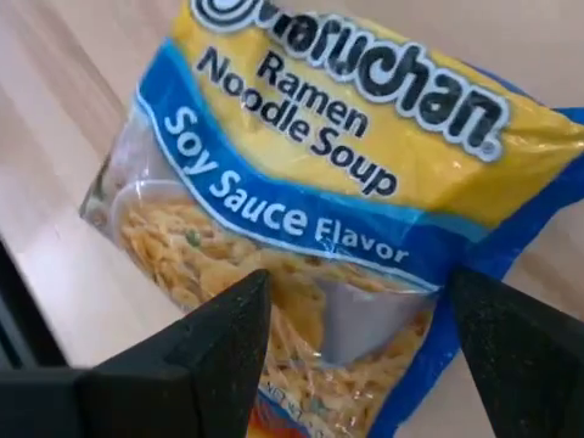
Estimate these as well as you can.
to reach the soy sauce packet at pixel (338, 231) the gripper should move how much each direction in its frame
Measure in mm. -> 8 mm to the left, 19 mm up and 6 mm back
